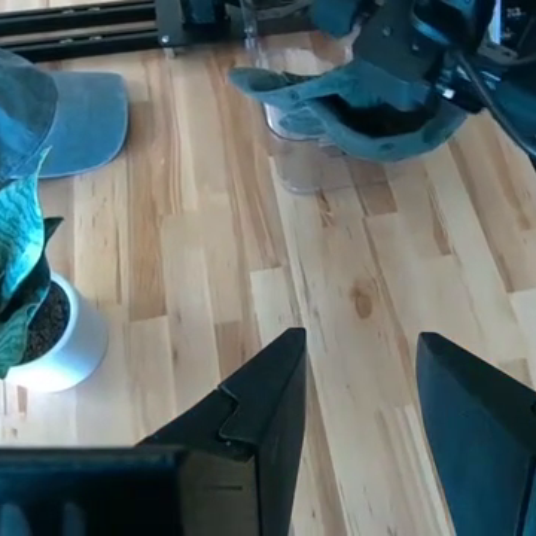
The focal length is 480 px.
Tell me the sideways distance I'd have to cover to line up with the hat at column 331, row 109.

Left 1.0 centimetres

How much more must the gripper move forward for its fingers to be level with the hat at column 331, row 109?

32.0 centimetres

